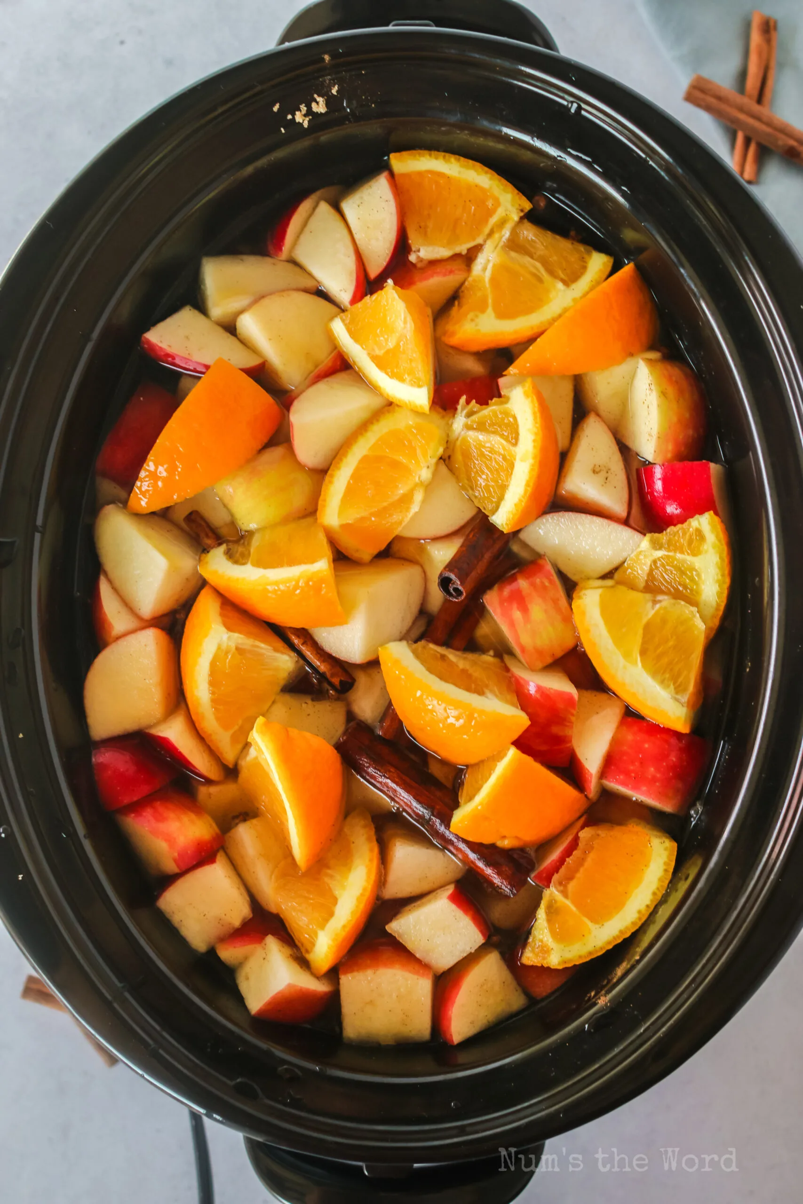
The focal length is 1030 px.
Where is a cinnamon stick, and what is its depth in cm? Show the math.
Location: (429, 807)
Endpoints: (345, 732), (520, 889)
Size in the image = sqrt((520 - 345)**2 + (889 - 732)**2) = 235 px
True size ~ 7.6 cm
Distance from the camera = focal length * true size / size in the image = 1030 * 7.6 / 235 = 33.3 cm
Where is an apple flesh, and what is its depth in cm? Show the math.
Location: (385, 994)
Endpoints: (369, 940), (399, 1043)
Size in the image = sqrt((399 - 369)**2 + (1043 - 940)**2) = 107 px
True size ~ 3.4 cm
Distance from the camera = focal length * true size / size in the image = 1030 * 3.4 / 107 = 32.7 cm
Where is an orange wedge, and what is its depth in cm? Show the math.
Location: (230, 671)
Endpoints: (226, 598), (234, 764)
Size in the image = sqrt((234 - 226)**2 + (764 - 598)**2) = 166 px
True size ~ 5.2 cm
Distance from the camera = focal length * true size / size in the image = 1030 * 5.2 / 166 = 32.3 cm
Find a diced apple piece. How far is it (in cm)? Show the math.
Location: (582, 543)
Endpoints: (520, 534), (634, 550)
Size in the image = sqrt((634 - 520)**2 + (550 - 534)**2) = 115 px
True size ~ 3.8 cm
Distance from the camera = focal length * true size / size in the image = 1030 * 3.8 / 115 = 34.0 cm
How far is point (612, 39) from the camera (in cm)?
41.8
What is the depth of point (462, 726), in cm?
31.3
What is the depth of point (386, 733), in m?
0.342
